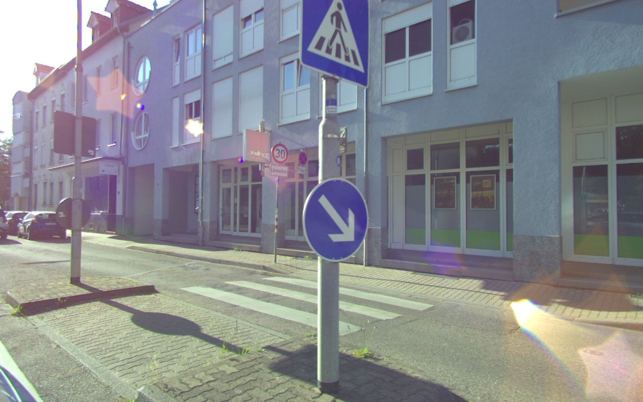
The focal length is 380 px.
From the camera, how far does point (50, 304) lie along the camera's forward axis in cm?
886

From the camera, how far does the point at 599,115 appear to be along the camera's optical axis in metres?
8.34

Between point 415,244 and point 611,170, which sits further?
point 415,244

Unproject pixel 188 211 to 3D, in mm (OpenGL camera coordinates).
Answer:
(-6864, -533, -19445)

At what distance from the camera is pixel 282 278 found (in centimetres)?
1219

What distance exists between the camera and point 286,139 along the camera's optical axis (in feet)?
41.4

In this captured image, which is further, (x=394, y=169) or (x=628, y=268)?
(x=394, y=169)

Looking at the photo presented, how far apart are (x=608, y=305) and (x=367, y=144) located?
6.07 meters

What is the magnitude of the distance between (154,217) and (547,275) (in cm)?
1634

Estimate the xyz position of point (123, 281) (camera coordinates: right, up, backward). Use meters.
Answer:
(-6.88, -2.71, -13.08)

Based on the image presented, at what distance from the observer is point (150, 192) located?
70.9 feet

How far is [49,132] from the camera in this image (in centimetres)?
3050

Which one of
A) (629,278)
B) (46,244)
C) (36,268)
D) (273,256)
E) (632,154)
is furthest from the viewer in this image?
(46,244)

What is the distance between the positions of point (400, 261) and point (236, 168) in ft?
22.4

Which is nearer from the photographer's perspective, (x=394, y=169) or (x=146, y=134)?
(x=394, y=169)

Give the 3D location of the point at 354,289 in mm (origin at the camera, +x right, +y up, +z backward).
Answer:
(236, -614, -2736)

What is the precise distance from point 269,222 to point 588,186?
8852 mm

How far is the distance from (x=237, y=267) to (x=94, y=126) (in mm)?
16443

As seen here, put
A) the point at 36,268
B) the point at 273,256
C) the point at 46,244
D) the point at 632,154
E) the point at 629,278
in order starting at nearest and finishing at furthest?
the point at 629,278 → the point at 632,154 → the point at 273,256 → the point at 36,268 → the point at 46,244

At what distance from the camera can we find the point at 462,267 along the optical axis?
10.2 meters

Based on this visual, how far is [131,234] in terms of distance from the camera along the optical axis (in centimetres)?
2039

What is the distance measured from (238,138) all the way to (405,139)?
6.94m

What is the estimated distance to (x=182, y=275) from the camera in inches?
537
